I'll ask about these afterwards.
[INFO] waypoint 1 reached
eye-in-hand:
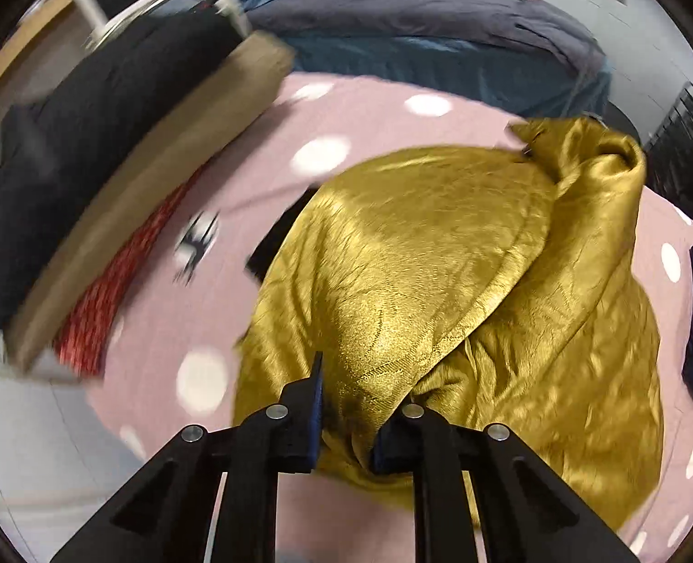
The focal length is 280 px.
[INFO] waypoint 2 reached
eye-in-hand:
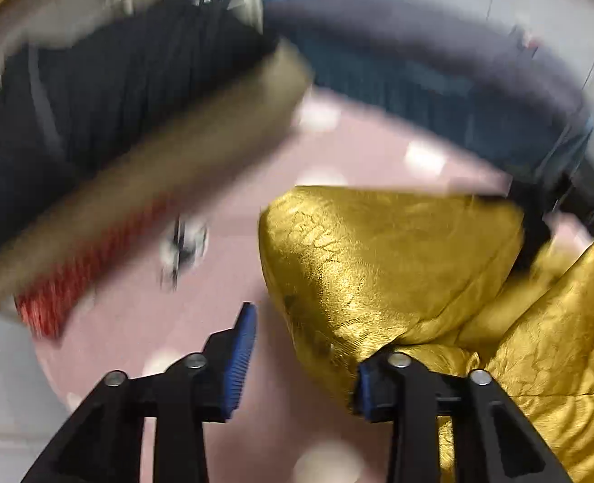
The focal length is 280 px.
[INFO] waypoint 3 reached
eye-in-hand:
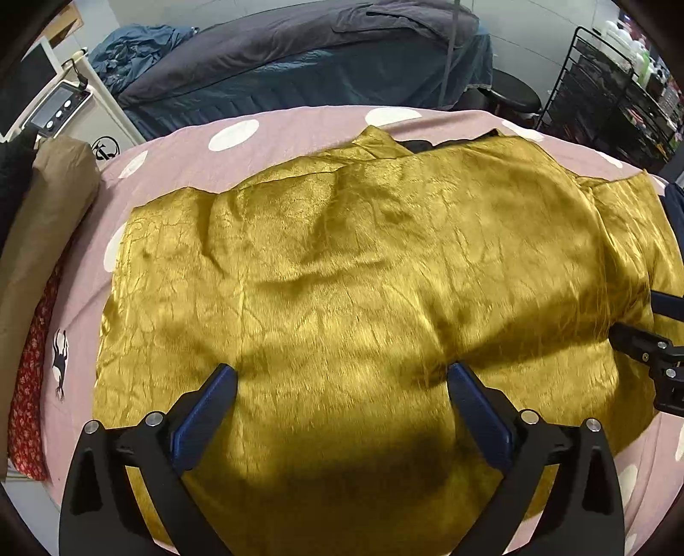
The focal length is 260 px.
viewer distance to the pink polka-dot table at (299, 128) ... 268 millimetres
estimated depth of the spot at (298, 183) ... 136 millimetres
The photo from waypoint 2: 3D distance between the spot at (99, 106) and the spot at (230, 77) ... 158 millimetres
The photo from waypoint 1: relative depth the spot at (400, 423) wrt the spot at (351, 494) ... -127 millimetres
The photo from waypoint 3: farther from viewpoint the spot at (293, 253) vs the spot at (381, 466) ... the spot at (293, 253)
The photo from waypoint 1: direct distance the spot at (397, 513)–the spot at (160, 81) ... 493 millimetres
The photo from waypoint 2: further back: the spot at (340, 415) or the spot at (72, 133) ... the spot at (340, 415)
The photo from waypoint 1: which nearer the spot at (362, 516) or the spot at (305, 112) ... the spot at (362, 516)
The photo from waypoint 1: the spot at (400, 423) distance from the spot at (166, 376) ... 312 millimetres
